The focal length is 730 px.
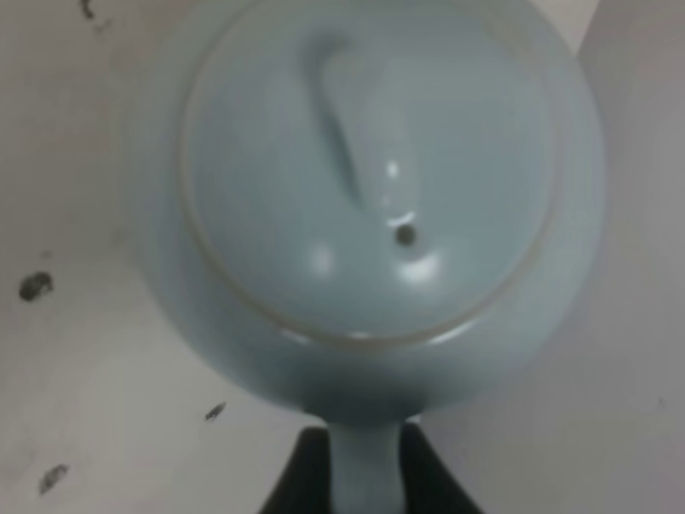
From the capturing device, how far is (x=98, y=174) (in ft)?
0.674

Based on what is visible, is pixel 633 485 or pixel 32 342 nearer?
pixel 32 342

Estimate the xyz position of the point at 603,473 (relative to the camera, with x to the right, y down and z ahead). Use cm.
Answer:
(15.4, 12.8, 43.8)

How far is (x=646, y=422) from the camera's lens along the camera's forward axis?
1.384 feet

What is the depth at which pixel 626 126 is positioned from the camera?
40.4 centimetres

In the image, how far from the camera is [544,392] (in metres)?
0.456

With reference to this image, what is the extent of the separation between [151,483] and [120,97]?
0.167 m

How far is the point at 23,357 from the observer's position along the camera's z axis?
217 millimetres

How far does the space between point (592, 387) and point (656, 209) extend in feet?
0.361

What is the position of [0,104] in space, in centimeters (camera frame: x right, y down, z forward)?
(-8.1, -3.6, 17.6)

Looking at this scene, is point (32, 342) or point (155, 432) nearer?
point (32, 342)

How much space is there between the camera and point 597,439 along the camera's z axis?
0.439 metres

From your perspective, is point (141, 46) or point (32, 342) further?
point (32, 342)

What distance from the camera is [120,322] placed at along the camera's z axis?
239mm

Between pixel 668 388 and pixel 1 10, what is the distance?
38.0 centimetres

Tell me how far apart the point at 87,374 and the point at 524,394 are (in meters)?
0.303

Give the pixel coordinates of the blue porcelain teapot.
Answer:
(365,283)

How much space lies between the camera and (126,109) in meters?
0.201

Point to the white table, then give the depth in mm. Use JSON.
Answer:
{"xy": [36, 380], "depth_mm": 226}
